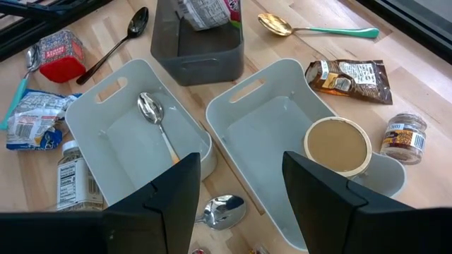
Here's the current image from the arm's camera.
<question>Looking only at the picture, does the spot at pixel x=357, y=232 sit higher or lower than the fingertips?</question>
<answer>lower</answer>
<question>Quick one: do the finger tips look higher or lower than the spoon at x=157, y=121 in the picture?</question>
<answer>lower</answer>
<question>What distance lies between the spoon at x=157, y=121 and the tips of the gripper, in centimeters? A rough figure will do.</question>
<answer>about 29 cm</answer>
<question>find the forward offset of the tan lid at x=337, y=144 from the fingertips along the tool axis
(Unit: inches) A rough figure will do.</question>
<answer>about 4 in</answer>
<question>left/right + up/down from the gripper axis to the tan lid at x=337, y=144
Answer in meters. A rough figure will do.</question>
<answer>right: 0.09 m and down: 0.03 m</answer>
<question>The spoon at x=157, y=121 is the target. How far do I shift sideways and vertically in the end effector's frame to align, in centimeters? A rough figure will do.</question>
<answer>left: 12 cm and down: 7 cm</answer>
